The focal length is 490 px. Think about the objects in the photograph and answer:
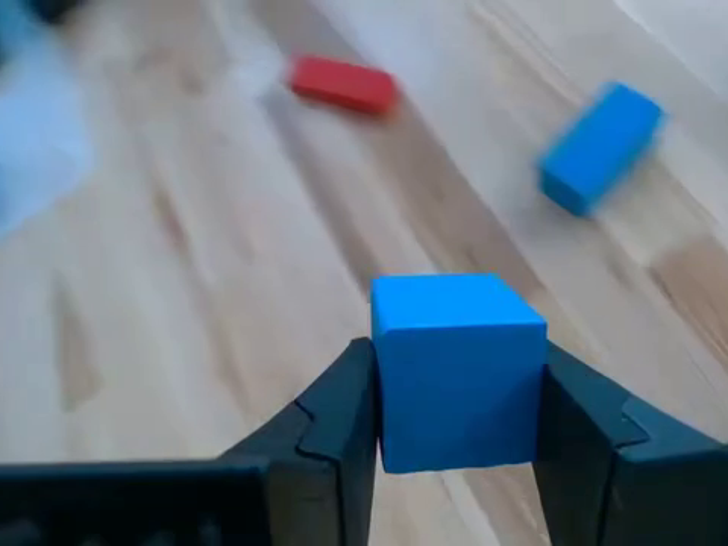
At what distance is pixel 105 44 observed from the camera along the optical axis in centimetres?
43.8

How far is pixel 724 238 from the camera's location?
0.748 ft

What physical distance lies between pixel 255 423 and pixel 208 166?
18.4cm

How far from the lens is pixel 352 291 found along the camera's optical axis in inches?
11.38

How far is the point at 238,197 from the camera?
34.0cm

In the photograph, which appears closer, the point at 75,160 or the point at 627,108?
the point at 627,108

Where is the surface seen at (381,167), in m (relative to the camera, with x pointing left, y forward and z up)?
(-0.011, 0.308, 0.066)

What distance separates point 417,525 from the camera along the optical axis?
239 millimetres

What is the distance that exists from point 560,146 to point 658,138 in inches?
2.41

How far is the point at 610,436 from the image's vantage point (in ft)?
0.202

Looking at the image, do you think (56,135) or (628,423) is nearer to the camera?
(628,423)

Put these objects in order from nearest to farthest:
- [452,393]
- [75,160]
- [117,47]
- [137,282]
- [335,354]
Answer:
1. [452,393]
2. [335,354]
3. [137,282]
4. [75,160]
5. [117,47]

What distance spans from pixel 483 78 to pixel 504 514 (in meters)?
0.248

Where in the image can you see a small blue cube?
(455,369)

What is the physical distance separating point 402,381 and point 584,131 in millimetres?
206

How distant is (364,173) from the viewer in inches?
12.25

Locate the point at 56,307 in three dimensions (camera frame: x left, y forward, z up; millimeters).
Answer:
(219, 367, -24)

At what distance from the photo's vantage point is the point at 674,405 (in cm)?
21.6
